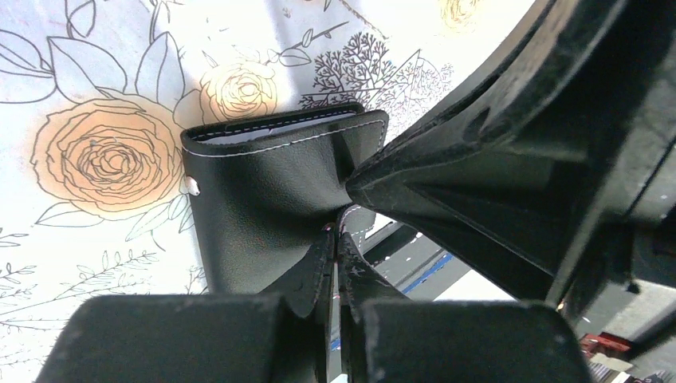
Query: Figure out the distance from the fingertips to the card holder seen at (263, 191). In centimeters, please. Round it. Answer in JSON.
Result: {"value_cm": 4}
